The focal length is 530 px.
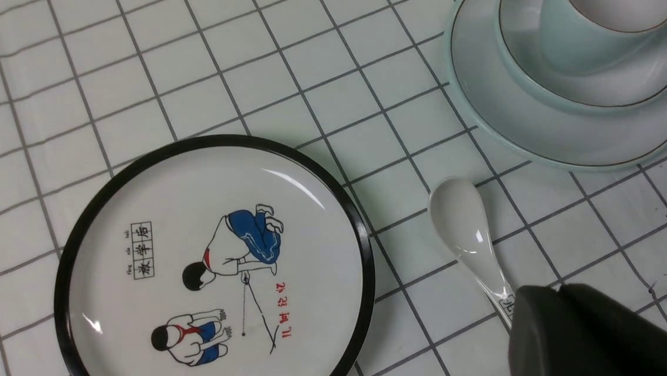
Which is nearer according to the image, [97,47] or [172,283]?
[172,283]

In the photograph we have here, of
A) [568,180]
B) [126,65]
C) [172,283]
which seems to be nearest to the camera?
[172,283]

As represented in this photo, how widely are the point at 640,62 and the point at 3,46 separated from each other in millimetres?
457

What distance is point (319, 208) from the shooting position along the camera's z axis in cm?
34.6

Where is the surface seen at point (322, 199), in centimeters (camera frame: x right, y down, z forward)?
(-0.7, 0.7, 34.5)

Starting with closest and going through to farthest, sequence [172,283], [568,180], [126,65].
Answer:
[172,283] → [568,180] → [126,65]

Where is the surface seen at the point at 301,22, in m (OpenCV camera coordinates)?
(-0.024, -0.127, 0.409)

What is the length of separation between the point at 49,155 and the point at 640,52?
414mm

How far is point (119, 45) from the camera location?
401mm

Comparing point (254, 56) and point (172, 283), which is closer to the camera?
point (172, 283)

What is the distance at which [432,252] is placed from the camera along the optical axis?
0.348 meters

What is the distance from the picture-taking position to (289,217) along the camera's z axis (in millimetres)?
349

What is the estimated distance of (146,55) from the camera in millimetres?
398

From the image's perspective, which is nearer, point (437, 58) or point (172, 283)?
point (172, 283)

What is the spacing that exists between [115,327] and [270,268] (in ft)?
0.320

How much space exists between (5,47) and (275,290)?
0.271 m

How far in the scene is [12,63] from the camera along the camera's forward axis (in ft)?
1.295

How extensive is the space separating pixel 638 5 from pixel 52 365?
0.421m

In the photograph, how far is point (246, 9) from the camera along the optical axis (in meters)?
0.413

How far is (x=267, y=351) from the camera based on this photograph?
0.322m

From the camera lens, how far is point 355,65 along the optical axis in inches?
15.62

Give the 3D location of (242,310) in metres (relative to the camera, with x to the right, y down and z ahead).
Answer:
(-0.056, 0.076, 0.330)

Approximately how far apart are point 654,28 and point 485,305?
0.632ft
